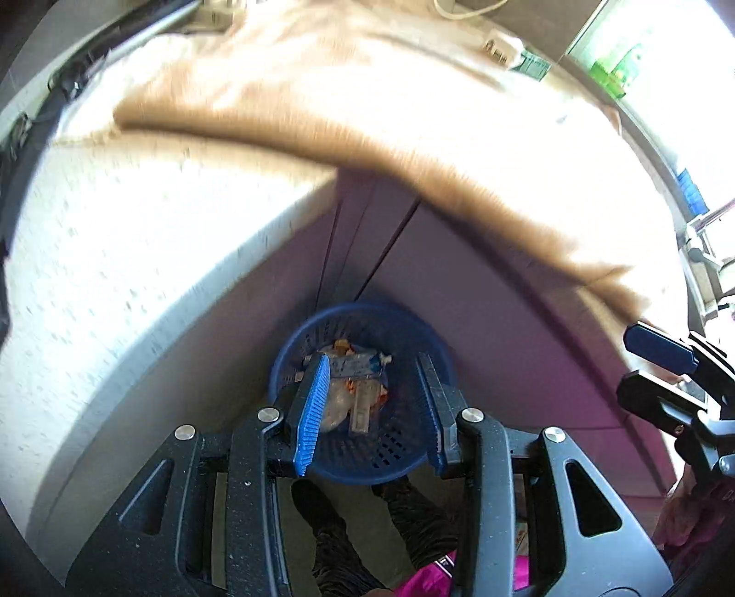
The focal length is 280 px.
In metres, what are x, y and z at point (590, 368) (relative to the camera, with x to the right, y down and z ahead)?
(0.222, 0.077, 0.213)

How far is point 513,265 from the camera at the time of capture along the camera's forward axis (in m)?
0.189

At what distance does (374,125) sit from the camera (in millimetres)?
133

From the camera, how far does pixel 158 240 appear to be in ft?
0.349

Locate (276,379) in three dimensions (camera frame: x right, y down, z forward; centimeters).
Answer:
(-11.6, 11.1, 33.3)

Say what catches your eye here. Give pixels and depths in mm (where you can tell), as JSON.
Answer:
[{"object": "blue perforated basket", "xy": [404, 452], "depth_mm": 368}, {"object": "trash", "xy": [353, 367], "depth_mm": 534}, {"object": "speckled counter", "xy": [115, 275]}]

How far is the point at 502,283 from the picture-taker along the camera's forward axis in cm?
24.2

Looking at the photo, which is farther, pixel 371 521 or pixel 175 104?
pixel 371 521

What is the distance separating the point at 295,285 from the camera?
0.311 meters

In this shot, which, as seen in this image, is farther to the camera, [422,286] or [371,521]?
[371,521]

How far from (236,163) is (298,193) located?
41 millimetres

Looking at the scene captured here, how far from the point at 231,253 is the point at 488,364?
34.8 cm

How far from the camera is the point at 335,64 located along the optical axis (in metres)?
0.157

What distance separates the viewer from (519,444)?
0.208 ft

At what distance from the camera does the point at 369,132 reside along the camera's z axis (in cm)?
13.0

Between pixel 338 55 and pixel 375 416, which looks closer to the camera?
pixel 338 55

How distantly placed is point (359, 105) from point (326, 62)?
69 mm
